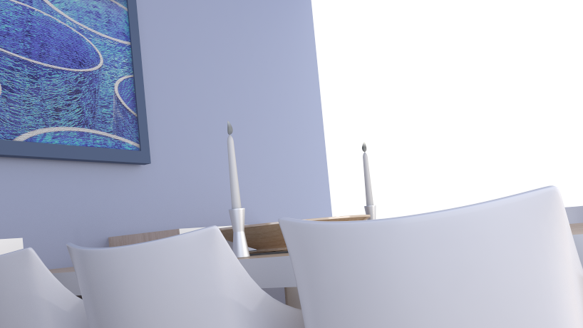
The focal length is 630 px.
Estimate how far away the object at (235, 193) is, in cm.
159.6
